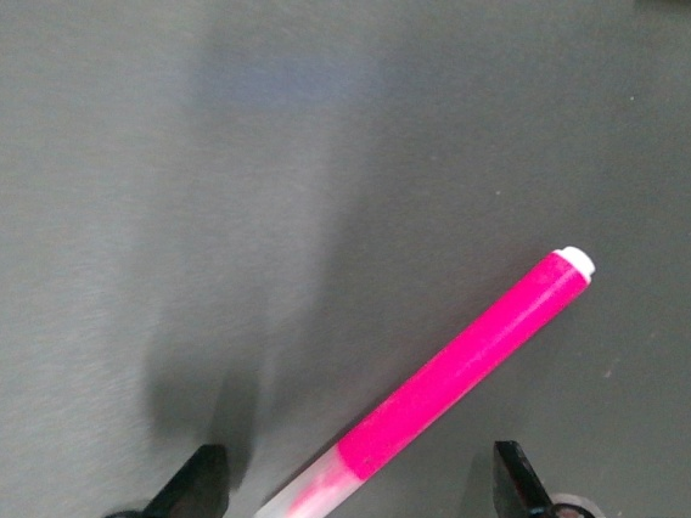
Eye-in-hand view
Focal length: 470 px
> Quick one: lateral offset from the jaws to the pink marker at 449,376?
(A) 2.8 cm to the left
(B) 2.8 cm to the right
B
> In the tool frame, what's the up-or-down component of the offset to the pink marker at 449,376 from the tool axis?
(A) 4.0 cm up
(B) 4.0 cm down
A
